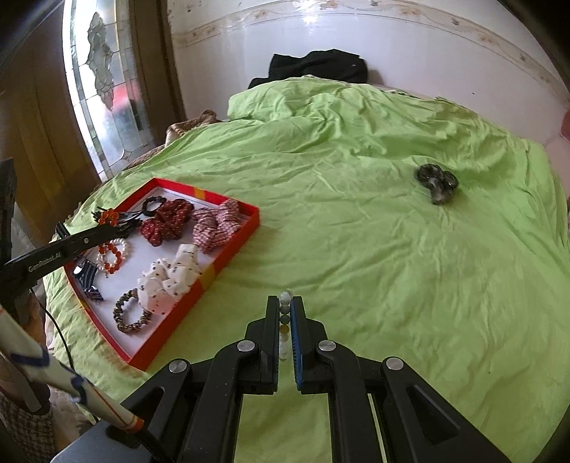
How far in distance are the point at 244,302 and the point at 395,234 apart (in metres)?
0.237

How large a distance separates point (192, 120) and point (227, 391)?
0.905 meters

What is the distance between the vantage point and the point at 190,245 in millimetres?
230

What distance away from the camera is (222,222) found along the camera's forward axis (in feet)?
0.948

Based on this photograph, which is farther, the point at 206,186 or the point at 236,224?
the point at 206,186

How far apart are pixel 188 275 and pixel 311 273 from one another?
0.142 meters

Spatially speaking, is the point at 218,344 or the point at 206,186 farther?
the point at 206,186

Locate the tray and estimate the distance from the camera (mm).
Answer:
(246, 228), 296 mm

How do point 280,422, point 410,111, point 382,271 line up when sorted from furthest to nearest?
point 410,111
point 382,271
point 280,422

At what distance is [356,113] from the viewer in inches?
17.56

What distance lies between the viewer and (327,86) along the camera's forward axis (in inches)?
19.66

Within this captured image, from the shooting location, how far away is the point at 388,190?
38.0 cm

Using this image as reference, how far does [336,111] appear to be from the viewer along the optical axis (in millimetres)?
474

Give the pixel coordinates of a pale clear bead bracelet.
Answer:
(284, 321)

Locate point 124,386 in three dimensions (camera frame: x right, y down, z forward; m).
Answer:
(-0.169, 0.152, 0.152)

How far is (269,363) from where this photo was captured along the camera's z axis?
0.074 metres

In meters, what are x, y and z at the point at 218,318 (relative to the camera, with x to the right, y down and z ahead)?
(-0.069, 0.081, 0.225)

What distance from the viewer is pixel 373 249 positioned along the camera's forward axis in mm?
283

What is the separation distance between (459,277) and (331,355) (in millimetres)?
288
